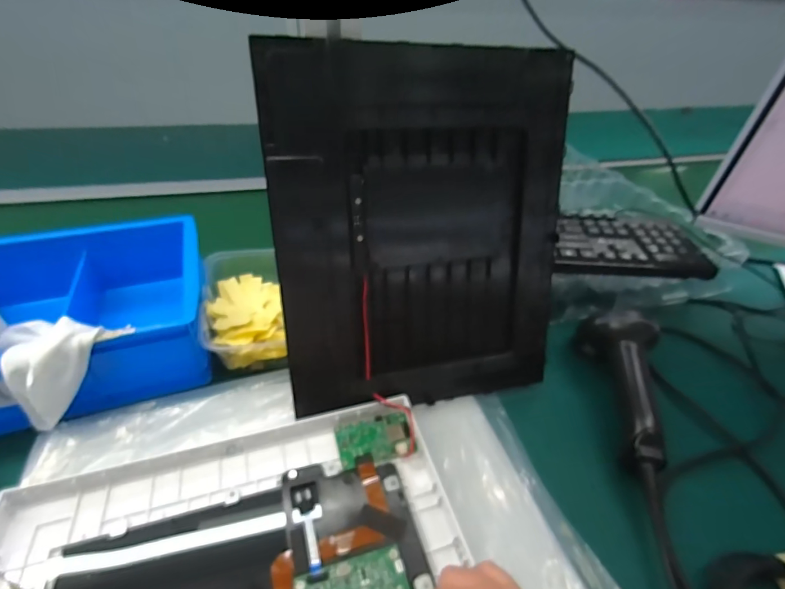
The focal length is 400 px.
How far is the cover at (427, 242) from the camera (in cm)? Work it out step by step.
Opposite edges: (417, 43), (417, 404)
Actual size ≈ 29.5 cm
Size in pixels = 404 - 43 = 361 px
Distance from the camera = focal length · actual size / size in pixels = 400 · 29.5 / 361 = 32.7 cm
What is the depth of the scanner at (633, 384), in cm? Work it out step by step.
Opposite edges: (622, 309), (629, 466)
Actual size ≈ 14.5 cm
Size in pixels = √((629 - 622)² + (466 - 309)²) = 157 px
Distance from the camera = focal length · actual size / size in pixels = 400 · 14.5 / 157 = 36.9 cm
